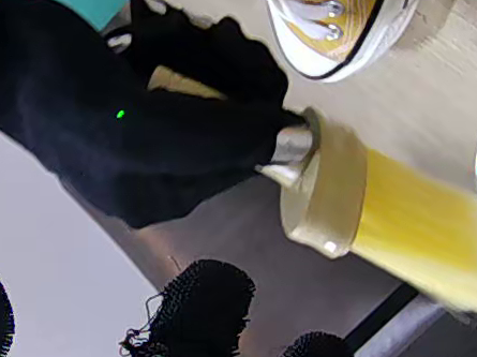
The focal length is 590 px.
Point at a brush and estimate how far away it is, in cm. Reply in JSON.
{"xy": [391, 216], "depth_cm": 20.8}
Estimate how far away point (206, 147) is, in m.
0.18
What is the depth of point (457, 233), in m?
0.21
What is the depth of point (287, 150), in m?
0.20
